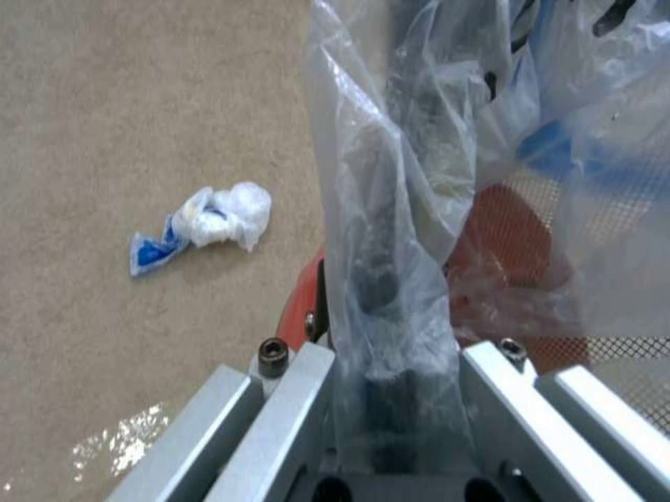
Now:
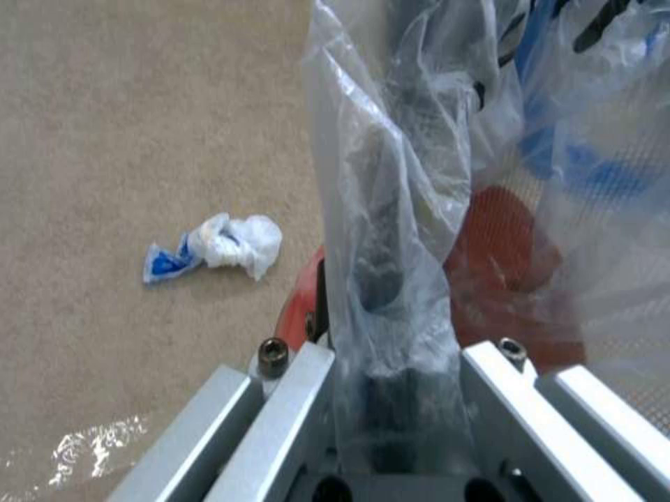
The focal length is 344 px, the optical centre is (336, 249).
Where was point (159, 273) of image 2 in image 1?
[146, 263]
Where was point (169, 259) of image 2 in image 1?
[155, 246]
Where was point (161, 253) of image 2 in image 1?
[146, 242]
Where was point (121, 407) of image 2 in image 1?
[125, 407]
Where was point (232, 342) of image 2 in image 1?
[230, 320]
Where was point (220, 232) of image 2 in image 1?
[204, 209]
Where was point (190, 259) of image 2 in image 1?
[176, 243]
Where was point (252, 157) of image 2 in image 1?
[231, 118]
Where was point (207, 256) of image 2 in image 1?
[194, 237]
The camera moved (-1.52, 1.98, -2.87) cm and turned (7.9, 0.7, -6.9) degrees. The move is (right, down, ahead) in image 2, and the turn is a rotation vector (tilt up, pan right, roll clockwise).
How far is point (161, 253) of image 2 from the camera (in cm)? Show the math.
In image 1: (146, 242)
Lens distortion: small
Corrected for the turn = (146, 242) rotated by (-7.9, -0.7, 6.9) degrees = (139, 266)
Parallax in x = 139 - 161 = -22 px
Pixels from centre = 139 - 336 = -197 px
Depth = (focal length × move right - pixels from centre × move ahead) / parallax = (344 × (-1.52) - (-197) × (-2.87)) / (-22) = (-522.88 - 565.39) / (-22) = -1088.27 / (-22) = 49.5 cm
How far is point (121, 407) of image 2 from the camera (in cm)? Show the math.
In image 1: (125, 407)
Lens distortion: small, but non-square pixels can throw off triangulation
Depth by eye ≈ 40.8 cm
